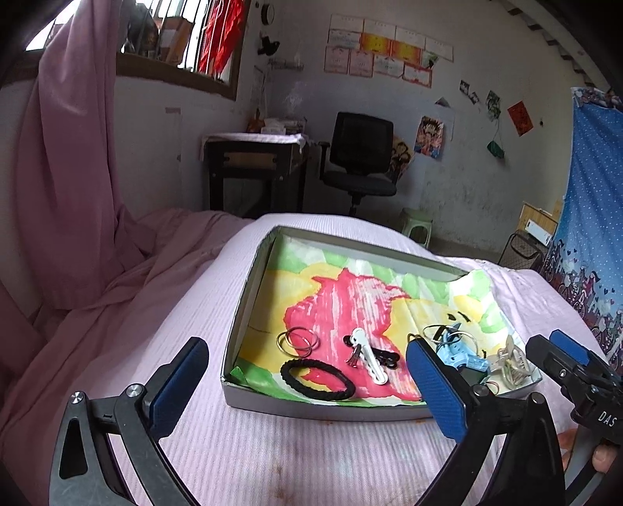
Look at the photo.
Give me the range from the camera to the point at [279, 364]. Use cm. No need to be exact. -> 18 cm
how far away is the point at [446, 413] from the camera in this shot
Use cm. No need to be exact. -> 6 cm
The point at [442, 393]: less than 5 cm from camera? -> No
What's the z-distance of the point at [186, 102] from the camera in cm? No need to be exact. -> 64 cm
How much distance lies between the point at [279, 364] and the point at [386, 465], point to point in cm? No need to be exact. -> 11 cm
